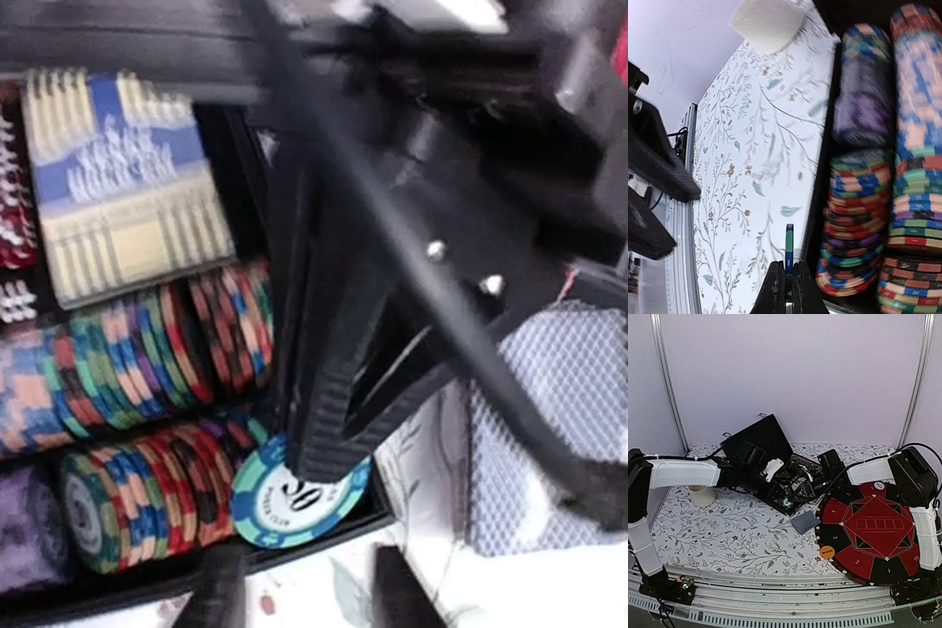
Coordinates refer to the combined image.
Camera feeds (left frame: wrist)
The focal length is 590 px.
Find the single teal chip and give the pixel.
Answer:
(297, 506)

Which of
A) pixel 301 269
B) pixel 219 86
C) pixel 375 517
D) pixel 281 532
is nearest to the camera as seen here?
pixel 219 86

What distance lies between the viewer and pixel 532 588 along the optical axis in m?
0.202

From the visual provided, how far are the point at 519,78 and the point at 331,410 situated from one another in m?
0.077

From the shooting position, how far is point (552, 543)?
0.177 m

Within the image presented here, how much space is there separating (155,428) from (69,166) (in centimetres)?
10.1

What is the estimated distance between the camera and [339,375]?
0.122m

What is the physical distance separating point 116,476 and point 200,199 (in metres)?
0.100

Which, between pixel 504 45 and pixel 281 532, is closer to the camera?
pixel 504 45

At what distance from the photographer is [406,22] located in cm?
10.0

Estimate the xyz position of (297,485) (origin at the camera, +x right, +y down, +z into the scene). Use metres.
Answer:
(-0.004, 0.044, 0.146)

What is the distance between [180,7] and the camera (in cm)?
7.3

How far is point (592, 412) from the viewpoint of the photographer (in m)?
0.190

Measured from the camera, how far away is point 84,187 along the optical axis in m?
0.198

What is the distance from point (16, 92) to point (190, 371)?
0.140 metres

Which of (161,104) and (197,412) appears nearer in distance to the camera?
(197,412)

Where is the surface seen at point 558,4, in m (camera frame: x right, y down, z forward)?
(0.050, -0.062, 0.100)

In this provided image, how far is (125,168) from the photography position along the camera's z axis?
0.202 meters
